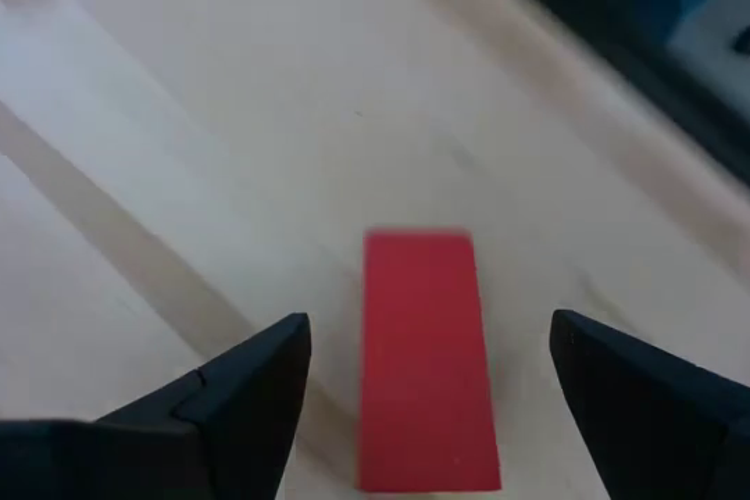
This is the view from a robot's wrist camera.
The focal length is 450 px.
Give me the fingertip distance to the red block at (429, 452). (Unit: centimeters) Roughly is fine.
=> The red block is 3 centimetres away.
